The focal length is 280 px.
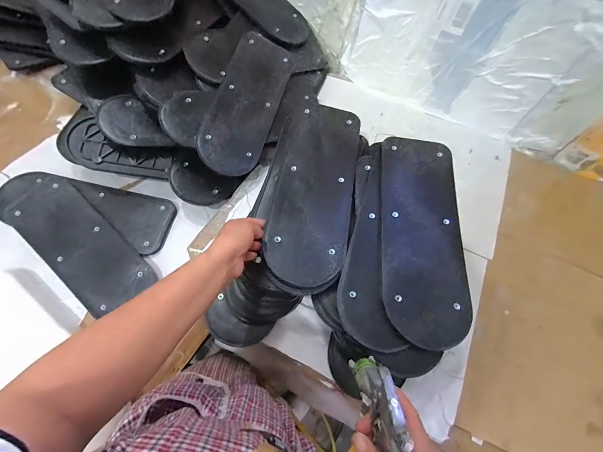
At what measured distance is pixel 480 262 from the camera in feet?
2.123

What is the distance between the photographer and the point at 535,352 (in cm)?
57.2

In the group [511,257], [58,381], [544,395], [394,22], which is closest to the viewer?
[58,381]

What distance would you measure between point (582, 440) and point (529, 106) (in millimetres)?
726

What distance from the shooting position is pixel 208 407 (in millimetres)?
389

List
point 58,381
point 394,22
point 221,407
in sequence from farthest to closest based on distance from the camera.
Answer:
point 394,22, point 221,407, point 58,381

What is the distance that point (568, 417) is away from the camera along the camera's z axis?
0.523 m

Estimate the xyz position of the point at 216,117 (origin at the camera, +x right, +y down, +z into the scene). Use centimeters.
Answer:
(-20.5, -26.1, 67.1)

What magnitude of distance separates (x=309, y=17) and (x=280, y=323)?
87.6 cm

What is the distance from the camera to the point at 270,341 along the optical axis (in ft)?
1.815

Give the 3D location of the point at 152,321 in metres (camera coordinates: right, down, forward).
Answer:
(-0.160, 0.103, 0.299)

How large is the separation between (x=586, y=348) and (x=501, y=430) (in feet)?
0.852

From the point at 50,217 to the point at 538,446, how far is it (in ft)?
3.674

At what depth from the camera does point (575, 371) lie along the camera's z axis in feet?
1.816

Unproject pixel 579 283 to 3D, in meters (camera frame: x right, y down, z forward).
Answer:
(0.627, 0.130, 0.628)

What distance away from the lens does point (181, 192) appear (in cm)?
67.3

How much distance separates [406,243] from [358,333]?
0.182m

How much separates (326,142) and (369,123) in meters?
0.270

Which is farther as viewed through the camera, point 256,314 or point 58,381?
point 256,314

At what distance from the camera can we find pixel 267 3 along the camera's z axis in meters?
0.829

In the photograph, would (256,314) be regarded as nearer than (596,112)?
Yes

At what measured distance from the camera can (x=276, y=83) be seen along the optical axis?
2.439ft

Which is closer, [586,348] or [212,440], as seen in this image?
[212,440]
